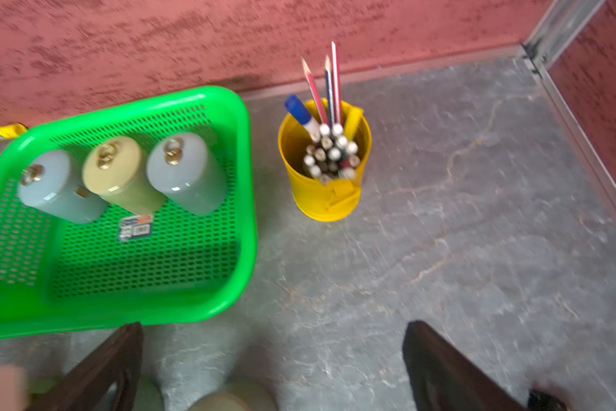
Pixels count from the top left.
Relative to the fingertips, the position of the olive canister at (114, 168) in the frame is higher.
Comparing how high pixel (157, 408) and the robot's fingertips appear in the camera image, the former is lower.
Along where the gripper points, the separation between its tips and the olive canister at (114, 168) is 25.2 cm.
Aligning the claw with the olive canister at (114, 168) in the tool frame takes 19.6 cm left and 5.1 cm down.
